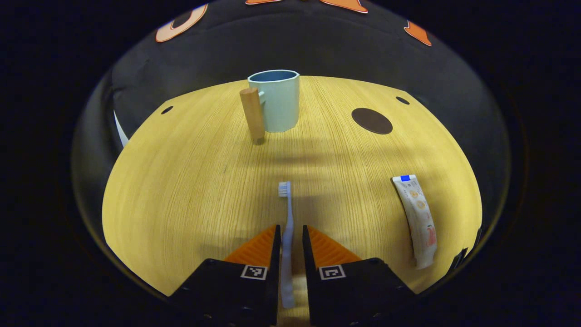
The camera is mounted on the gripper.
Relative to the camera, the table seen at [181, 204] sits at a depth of 6.6 inches.
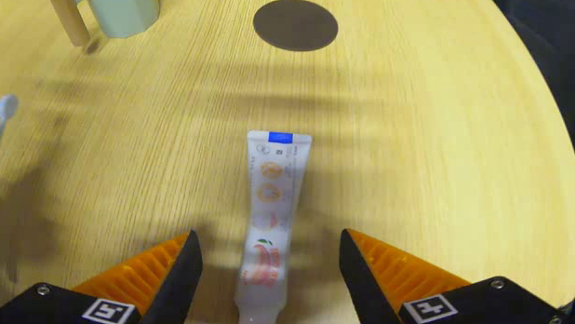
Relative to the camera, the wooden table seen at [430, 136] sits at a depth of 10.0 inches.
